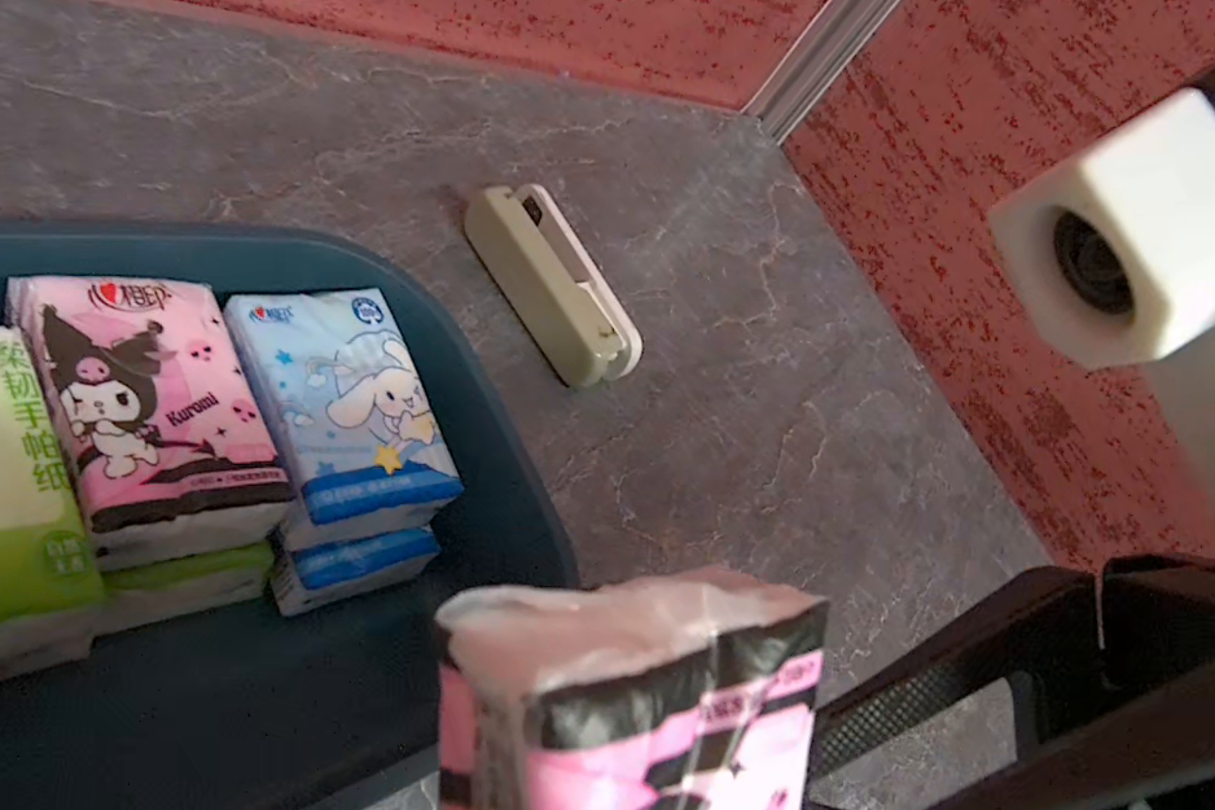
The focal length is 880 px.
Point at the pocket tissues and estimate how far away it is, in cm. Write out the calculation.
Location: (156, 402)
Endpoints: (102, 277), (206, 552)
Size in the image = sqrt((206 - 102)^2 + (552 - 277)^2) = 294 px
True size ≈ 7.7 cm
Distance from the camera = focal length * true size / size in the image = 880 * 7.7 / 294 = 23.0 cm
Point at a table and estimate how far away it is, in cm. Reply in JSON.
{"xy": [760, 459], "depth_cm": 48.5}
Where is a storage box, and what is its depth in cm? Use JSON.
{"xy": [104, 766], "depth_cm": 23.3}
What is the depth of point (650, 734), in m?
0.087
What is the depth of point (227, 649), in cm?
26.7
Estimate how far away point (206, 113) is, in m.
0.381
